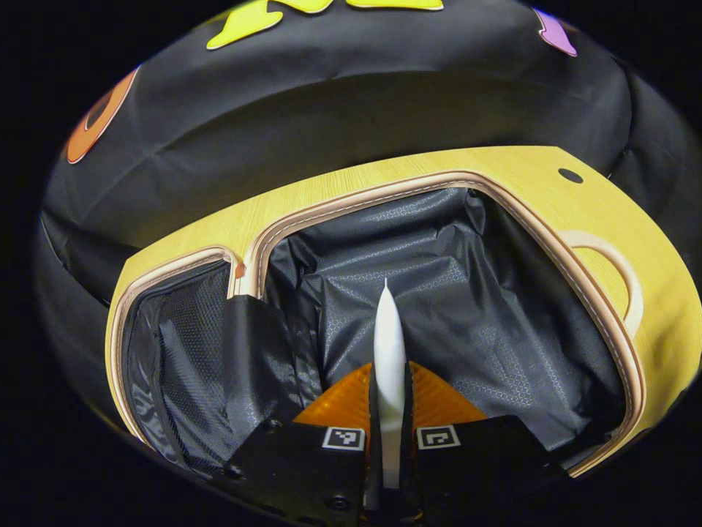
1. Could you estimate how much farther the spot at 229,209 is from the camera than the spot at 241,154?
0.067 m
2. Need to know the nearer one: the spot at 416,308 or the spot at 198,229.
the spot at 416,308
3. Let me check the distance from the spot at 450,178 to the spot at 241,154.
0.288 m
